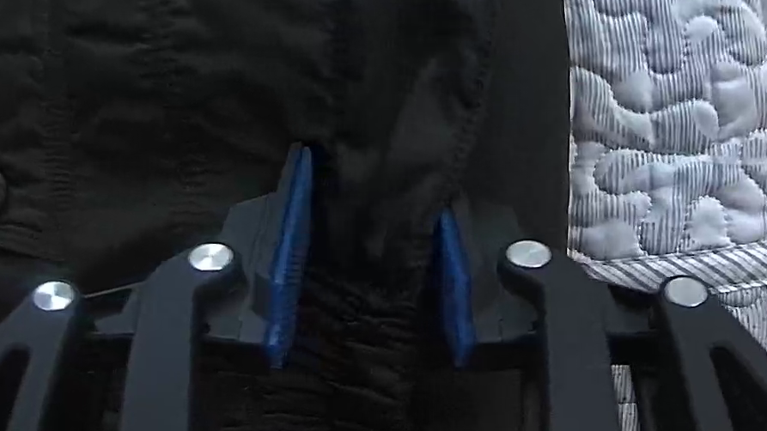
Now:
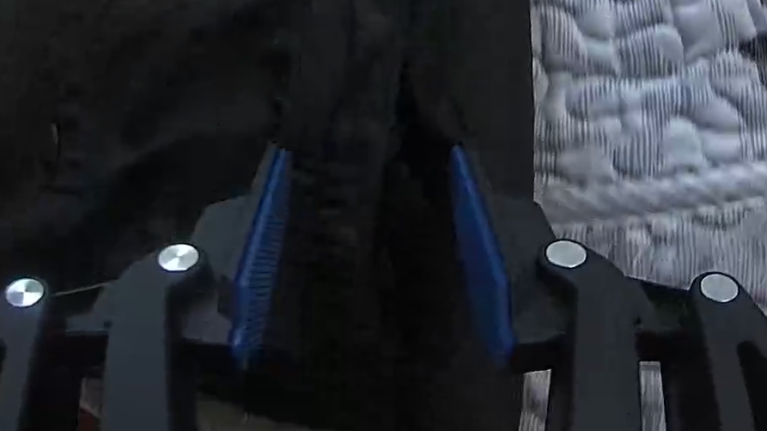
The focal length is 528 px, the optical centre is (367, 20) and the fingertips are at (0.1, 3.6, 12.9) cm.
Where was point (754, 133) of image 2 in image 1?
out of view
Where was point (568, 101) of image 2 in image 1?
[597, 173]
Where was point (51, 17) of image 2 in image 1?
[7, 15]
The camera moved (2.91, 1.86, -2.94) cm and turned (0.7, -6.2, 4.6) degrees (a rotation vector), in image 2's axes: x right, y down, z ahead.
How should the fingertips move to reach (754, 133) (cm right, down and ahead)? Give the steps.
In image 1: out of view, so can't triangulate
Depth ≈ 15.2 cm
Right of the camera ≈ 14.2 cm
Down from the camera ≈ 4.2 cm
Offset = (right, down, depth) − fingertips = (14.2, 4.2, 15.2) − (0.1, 3.6, 12.9) = (14.1, 0.6, 2.3) cm
Between the fingers? no
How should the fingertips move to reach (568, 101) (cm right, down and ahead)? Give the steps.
In image 1: (597, 173)
Lens distortion: too large to triangulate
Depth ≈ 19.0 cm
Right of the camera ≈ 7.7 cm
Down from the camera ≈ 3.1 cm
Offset = (right, down, depth) − fingertips = (7.7, 3.1, 19.0) − (0.1, 3.6, 12.9) = (7.6, -0.5, 6.1) cm
Between the fingers? no
